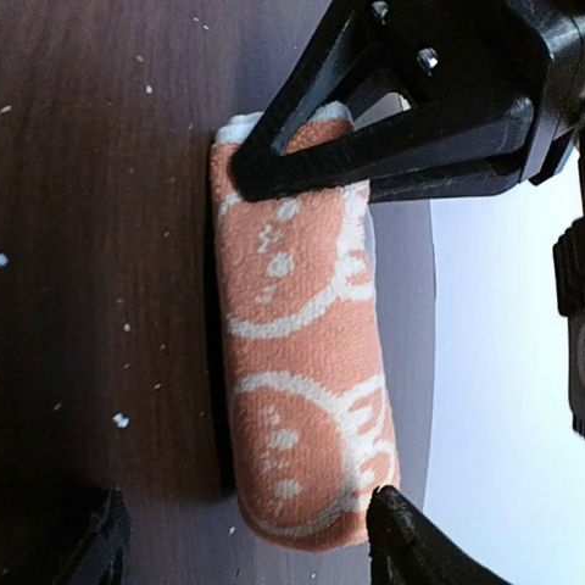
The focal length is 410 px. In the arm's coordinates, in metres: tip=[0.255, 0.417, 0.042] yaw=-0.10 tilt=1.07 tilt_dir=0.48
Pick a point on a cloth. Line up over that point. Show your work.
Cloth: pixel (312, 429)
Going straight down, the gripper lands at: (164, 486)
Error right in the picture ≈ 0.016 m
Error up in the picture ≈ 0.020 m
Picture right, in the arm's axes = (cos(yaw), sin(yaw)) = (cos(-0.10), sin(-0.10)) = (0.995, -0.100)
Picture up, in the arm's axes = (-sin(yaw), cos(yaw)) = (0.100, 0.995)
Move = error right × picture right + error up × picture up = 0.016 × (0.995, -0.100) + 0.020 × (0.100, 0.995) = (0.018, 0.018) m
Target = tip + move = (0.255, 0.417) + (0.018, 0.018) = (0.273, 0.435) m
Distance to move = √(0.018² + 0.018²) = 0.025 m
Lined up already (within 0.02 m)? 0.025 ≥ 0.02, so no
